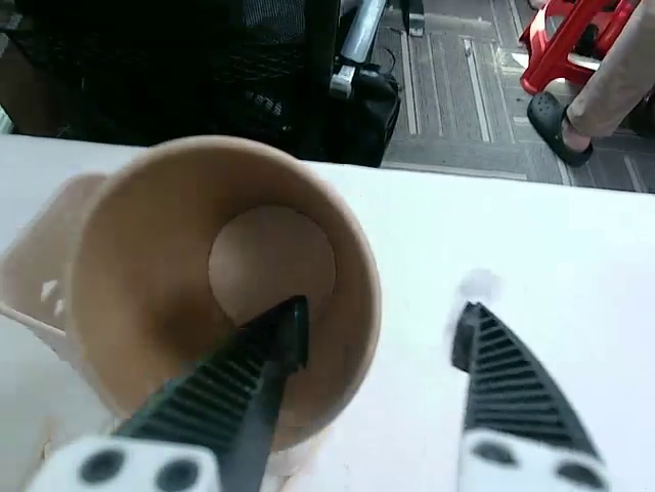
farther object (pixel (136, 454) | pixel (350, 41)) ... pixel (350, 41)
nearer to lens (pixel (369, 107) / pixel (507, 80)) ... pixel (369, 107)
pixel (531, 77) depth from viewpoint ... 157.6cm
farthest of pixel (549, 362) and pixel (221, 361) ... pixel (549, 362)
